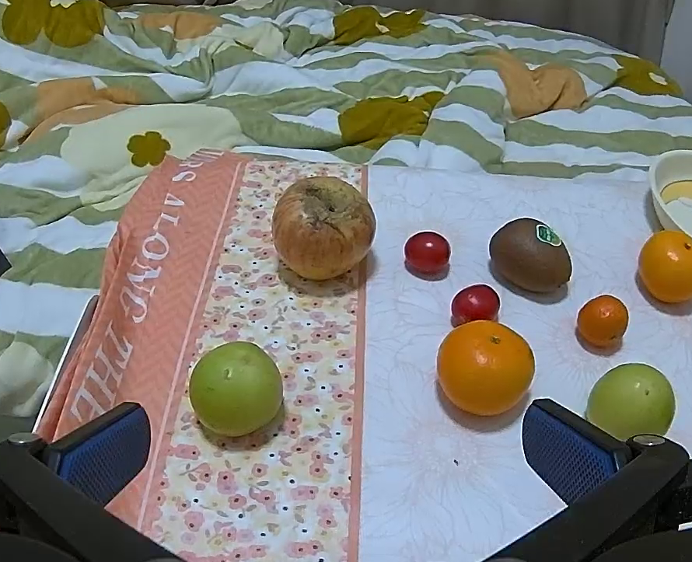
Comparing the spot at pixel column 170, row 299 with the spot at pixel column 70, row 92, the object at greater depth is the spot at pixel column 70, row 92.
The front-to-back separation from the spot at pixel column 398, row 540 back to the spot at pixel column 151, row 87 is 69.7 centimeters.
The direct distance between the spot at pixel column 170, row 299 and the spot at pixel column 398, row 540 works out to 22.8 centimeters.
The camera is separated from the spot at pixel column 617, row 25 by 149.1 centimeters.
As the crow flies, the spot at pixel column 380, row 526 to the spot at pixel column 151, row 87 is 92.2 centimeters.
Seen from the camera, the spot at pixel column 531, row 66 lies at a depth of 118.1 centimeters.
In camera coordinates, the spot at pixel column 380, row 526 has a depth of 28.8 centimeters.
Going straight from the spot at pixel column 70, row 92 to the spot at pixel column 617, row 25 covers 149.3 centimeters.
